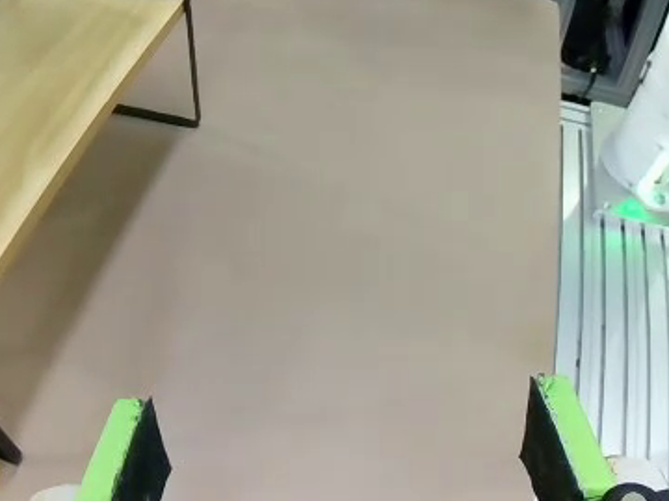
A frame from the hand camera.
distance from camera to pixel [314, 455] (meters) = 0.507
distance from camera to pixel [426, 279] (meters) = 0.615
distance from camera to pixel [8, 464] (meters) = 0.473
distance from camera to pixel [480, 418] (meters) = 0.533
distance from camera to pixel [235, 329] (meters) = 0.568
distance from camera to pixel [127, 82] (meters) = 0.518
